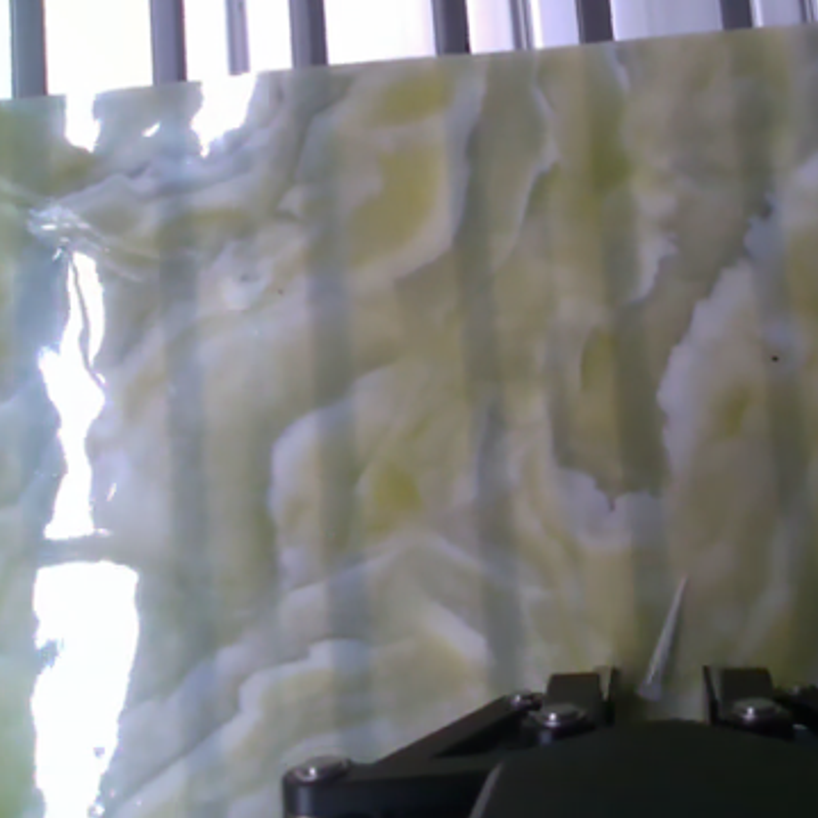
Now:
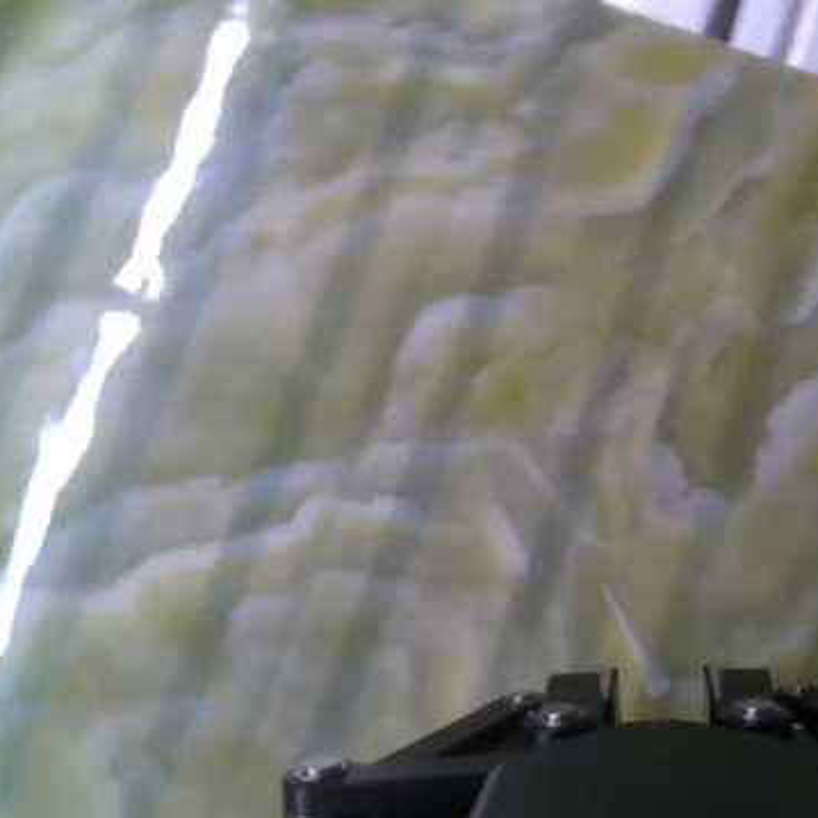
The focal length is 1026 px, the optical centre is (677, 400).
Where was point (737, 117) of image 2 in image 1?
[501, 121]
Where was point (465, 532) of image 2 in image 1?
[414, 638]
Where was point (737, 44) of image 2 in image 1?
[477, 50]
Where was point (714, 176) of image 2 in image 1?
[504, 188]
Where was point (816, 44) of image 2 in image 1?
[555, 18]
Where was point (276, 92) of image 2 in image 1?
[41, 294]
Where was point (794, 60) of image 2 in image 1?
[537, 42]
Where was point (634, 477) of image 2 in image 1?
[554, 512]
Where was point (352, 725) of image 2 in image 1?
out of view
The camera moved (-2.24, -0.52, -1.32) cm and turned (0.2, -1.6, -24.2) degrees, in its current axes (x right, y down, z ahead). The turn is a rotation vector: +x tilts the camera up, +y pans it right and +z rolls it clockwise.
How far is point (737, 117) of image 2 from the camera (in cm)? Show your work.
Same point in image 1: (501, 121)
Lens distortion: small
Corrected for the turn = (501, 121) rotated by (-0.2, 1.6, 24.2) degrees = (658, 84)
Shift in x = 658 - 737 = -79 px
Pixels from centre = 658 - 677 = -19 px
Depth = (focal length × move right - pixels from centre × move ahead) / shift = (1026 × (-2.24) - (-19) × (-1.32)) / (-79) = (-2298.24 - 25.08) / (-79) = -2323.32 / (-79) = 29.4 cm
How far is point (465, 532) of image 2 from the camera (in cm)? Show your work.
Same point in image 1: (414, 638)
Lens distortion: small
Corrected for the turn = (414, 638) rotated by (-0.2, 1.6, 24.2) degrees = (369, 518)
Shift in x = 369 - 465 = -96 px
Pixels from centre = 369 - 677 = -308 px
Depth = (focal length × move right - pixels from centre × move ahead) / shift = (1026 × (-2.24) - (-308) × (-1.32)) / (-96) = (-2298.24 - 406.56) / (-96) = -2704.8 / (-96) = 28.2 cm
